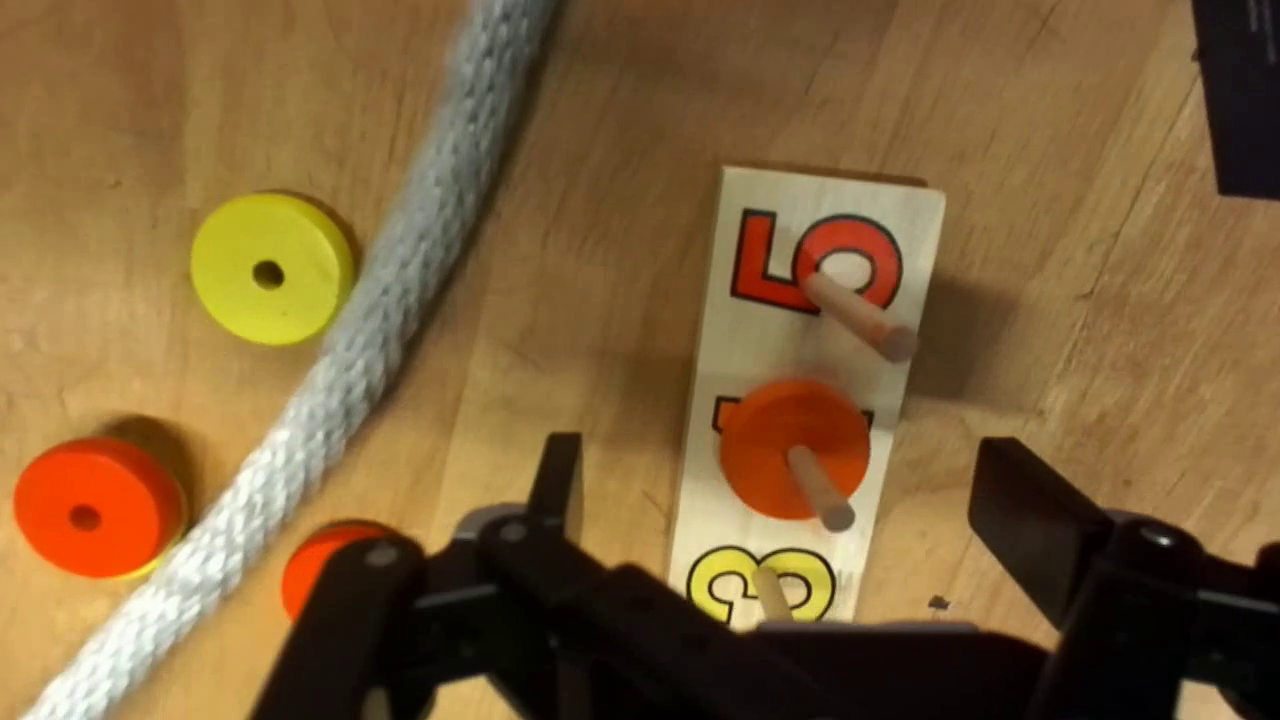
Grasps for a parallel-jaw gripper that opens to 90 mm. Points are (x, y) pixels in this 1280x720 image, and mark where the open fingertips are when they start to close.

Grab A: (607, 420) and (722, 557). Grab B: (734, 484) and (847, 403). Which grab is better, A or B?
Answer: B

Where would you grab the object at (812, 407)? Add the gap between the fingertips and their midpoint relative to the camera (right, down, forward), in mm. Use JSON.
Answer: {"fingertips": [[712, 408], [809, 552]], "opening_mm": 48, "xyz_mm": [30, 29, 182]}

